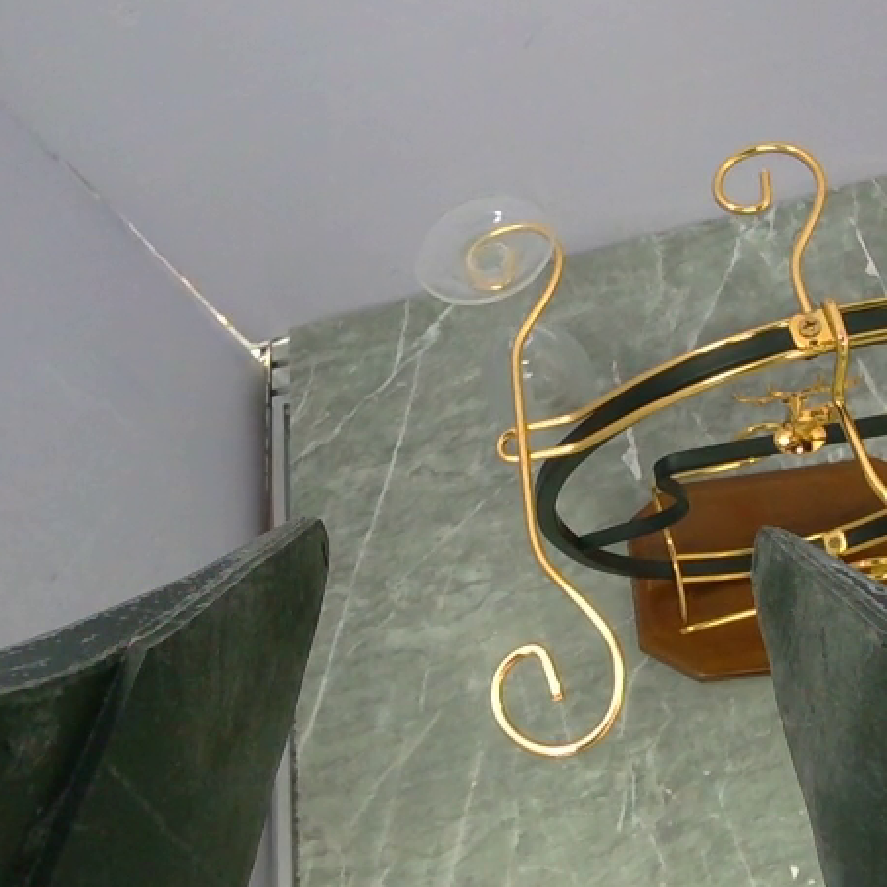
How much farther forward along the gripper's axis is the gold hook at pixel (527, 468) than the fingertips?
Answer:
Approximately 0.111 m
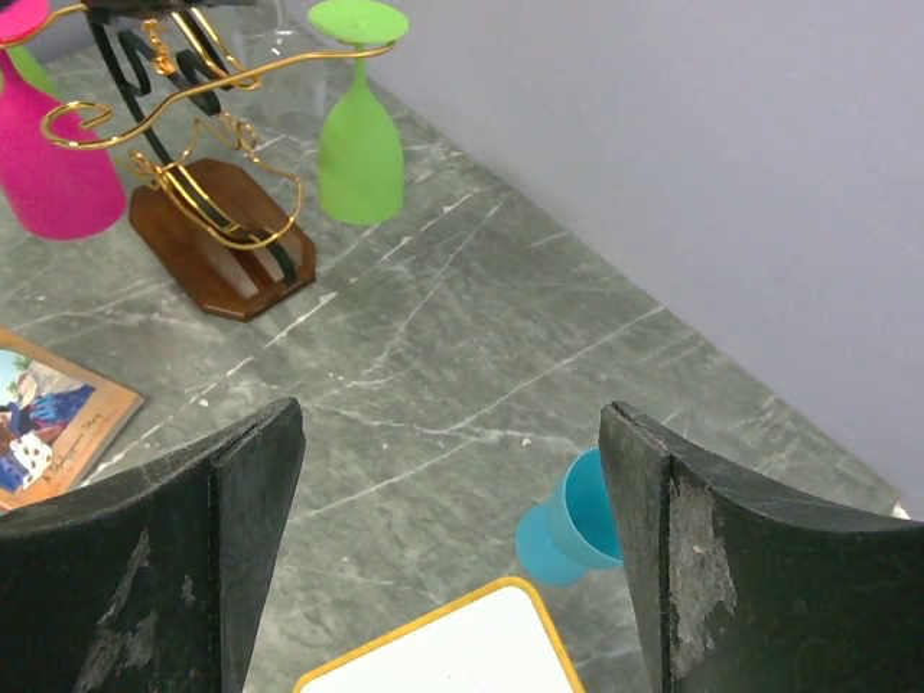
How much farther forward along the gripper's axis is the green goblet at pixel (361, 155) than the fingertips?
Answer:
Approximately 0.356 m
